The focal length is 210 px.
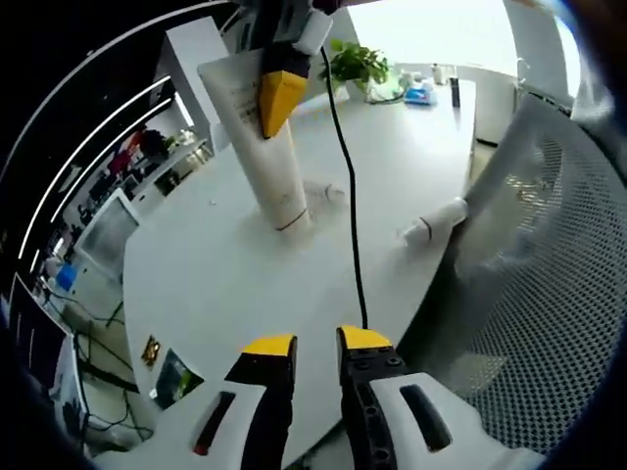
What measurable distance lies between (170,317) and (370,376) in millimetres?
399

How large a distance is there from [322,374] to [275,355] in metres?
0.141

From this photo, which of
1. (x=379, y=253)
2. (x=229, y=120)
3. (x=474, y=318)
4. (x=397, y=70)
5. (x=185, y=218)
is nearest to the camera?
(x=229, y=120)

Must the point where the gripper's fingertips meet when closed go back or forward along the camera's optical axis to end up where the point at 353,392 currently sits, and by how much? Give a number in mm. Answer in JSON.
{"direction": "back", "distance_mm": 63}

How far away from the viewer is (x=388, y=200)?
1.104 feet

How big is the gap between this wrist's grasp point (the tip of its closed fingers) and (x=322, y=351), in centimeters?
11.4

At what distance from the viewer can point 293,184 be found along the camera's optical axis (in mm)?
176

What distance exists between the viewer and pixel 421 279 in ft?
0.742

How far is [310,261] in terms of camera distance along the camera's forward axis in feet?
0.983

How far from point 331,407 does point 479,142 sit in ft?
8.557

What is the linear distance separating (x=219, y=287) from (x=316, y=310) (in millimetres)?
182

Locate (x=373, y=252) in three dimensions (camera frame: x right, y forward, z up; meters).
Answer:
(0.077, 0.277, -0.023)

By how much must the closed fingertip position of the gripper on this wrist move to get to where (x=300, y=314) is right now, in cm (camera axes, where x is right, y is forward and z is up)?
(-1.9, 12.2, -4.9)

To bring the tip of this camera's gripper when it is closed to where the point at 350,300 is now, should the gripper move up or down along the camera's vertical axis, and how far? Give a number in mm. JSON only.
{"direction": "down", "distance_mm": 28}

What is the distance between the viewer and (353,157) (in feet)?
1.561

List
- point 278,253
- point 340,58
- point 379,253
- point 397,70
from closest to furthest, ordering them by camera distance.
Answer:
1. point 379,253
2. point 278,253
3. point 340,58
4. point 397,70

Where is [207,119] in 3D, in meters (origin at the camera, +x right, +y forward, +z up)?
(-1.520, 2.250, 1.586)

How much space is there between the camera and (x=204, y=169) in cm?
88.2

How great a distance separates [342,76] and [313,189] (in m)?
0.804

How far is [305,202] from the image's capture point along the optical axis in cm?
20.2

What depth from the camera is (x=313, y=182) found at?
42.8cm

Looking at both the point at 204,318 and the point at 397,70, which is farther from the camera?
the point at 397,70

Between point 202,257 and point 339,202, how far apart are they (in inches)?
12.05

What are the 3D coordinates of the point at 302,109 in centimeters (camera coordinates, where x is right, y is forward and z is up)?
(-9.5, 111.4, 77.7)

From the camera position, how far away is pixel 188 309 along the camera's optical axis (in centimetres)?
30.5

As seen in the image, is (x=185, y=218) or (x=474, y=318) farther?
(x=185, y=218)

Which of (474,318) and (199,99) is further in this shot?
(199,99)
